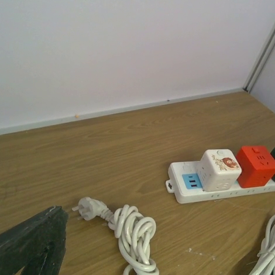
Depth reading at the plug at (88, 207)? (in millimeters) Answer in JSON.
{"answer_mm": 346}
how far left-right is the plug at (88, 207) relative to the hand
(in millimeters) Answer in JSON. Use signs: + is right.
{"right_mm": -127}
